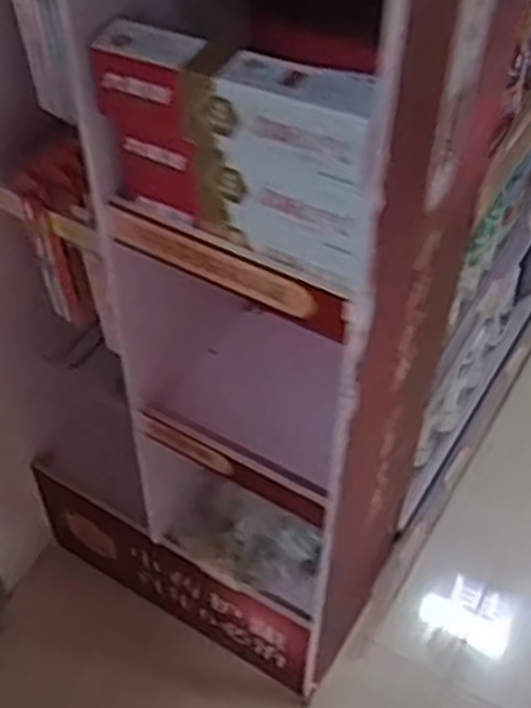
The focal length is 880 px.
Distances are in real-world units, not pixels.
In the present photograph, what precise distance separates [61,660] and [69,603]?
88 mm

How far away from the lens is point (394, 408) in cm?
95.7

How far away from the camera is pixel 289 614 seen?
118.3 centimetres

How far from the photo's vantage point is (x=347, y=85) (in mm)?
620

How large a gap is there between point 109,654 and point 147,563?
0.169 m

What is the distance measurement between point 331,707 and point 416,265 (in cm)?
81.8

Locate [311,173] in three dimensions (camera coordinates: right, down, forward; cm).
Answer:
(3.2, -13.0, 63.9)

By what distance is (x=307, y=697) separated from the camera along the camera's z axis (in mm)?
1308

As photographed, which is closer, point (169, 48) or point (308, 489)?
point (169, 48)

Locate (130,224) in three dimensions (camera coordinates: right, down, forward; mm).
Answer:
(-121, -115, 776)

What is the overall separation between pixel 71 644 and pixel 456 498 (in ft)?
2.413

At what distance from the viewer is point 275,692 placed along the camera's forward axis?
1333 millimetres

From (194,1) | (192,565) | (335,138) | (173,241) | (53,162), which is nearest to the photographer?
(335,138)

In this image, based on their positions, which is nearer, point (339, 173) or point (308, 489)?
point (339, 173)

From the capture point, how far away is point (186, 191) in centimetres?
72.7

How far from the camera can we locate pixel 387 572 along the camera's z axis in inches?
56.40

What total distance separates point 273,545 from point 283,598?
7.7 cm

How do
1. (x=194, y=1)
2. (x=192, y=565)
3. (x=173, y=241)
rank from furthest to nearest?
(x=192, y=565) > (x=194, y=1) > (x=173, y=241)

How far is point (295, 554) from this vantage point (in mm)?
1178

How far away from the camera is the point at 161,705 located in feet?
4.388

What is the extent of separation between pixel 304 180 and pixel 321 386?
0.412 m

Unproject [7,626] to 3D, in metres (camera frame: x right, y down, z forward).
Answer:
(-0.412, 0.435, 1.363)

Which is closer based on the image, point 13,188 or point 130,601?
point 13,188
